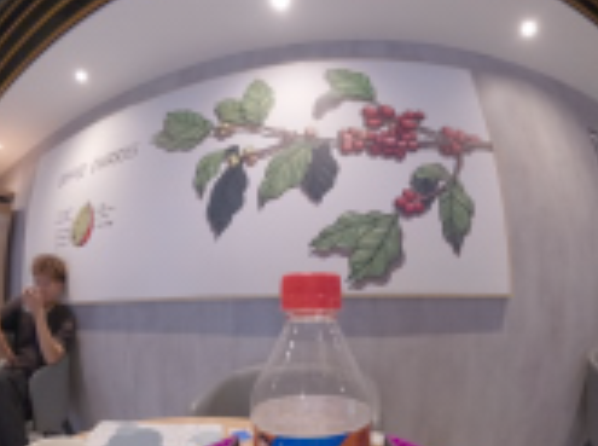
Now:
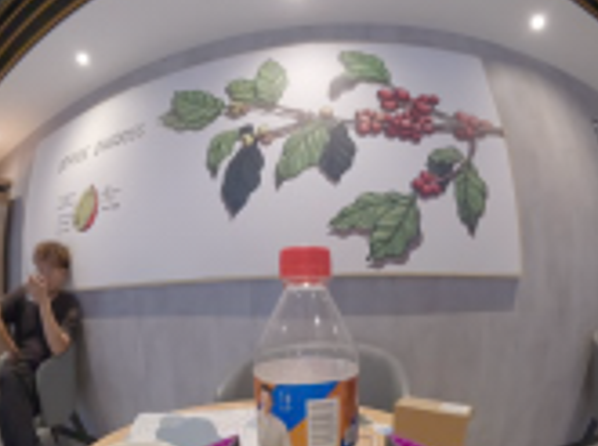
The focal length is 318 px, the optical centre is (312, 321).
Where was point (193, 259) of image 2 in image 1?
[180, 277]
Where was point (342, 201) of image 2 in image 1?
[323, 221]
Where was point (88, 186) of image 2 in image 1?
[85, 203]
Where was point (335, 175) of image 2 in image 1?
[316, 195]
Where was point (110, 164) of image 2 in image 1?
[105, 182]
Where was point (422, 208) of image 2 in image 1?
[404, 227]
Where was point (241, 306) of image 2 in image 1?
[224, 324]
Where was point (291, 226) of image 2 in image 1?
[273, 246]
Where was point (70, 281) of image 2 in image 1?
[66, 293]
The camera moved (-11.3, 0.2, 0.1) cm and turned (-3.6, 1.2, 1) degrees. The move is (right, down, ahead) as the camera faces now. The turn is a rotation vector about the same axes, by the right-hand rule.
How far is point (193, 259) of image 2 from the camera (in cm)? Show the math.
Same point in image 1: (180, 277)
Lens distortion: too large to triangulate
Depth by eye ≈ 134.9 cm
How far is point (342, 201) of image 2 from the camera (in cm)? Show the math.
Same point in image 1: (323, 221)
Lens distortion: too large to triangulate
Depth by eye ≈ 124.4 cm
